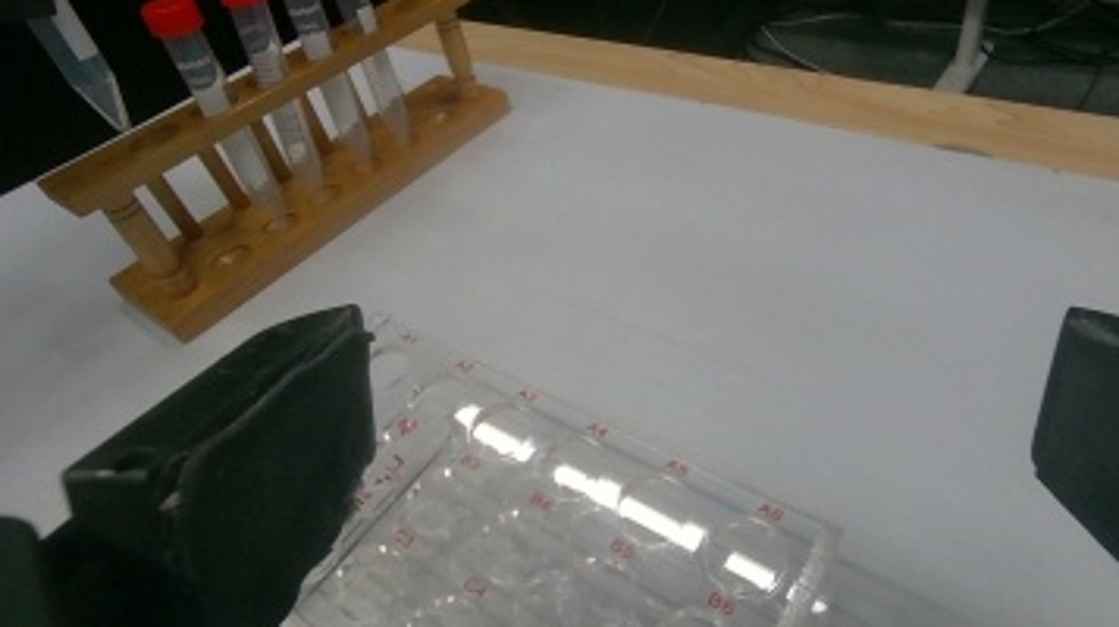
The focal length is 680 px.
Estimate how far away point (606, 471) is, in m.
0.169
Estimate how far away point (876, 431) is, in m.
0.248
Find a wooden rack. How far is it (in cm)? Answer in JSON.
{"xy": [195, 271], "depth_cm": 34.8}
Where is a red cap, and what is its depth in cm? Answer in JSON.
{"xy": [173, 20], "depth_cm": 29.2}
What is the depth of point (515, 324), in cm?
31.1
